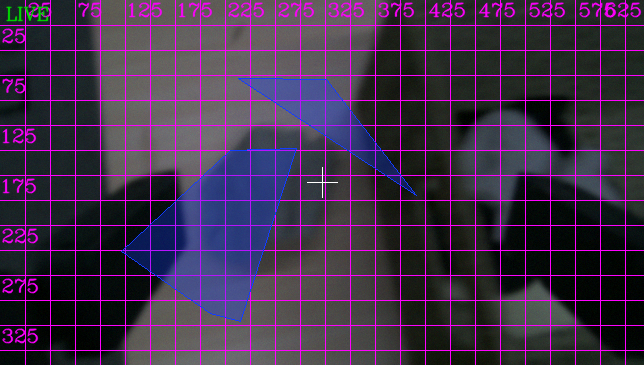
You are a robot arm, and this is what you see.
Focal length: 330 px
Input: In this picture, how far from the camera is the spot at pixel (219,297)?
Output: Looks like 22.7 cm.
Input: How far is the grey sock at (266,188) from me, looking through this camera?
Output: Looks like 21.3 cm.
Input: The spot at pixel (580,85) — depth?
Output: The depth is 27.6 cm.
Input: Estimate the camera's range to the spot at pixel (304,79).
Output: Roughly 26.5 cm.
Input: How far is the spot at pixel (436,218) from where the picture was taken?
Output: Its depth is about 22.1 cm.
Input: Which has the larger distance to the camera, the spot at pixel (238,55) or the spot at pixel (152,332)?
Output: It would be the spot at pixel (238,55).
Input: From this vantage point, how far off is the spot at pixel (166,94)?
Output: The depth is 25.4 cm.
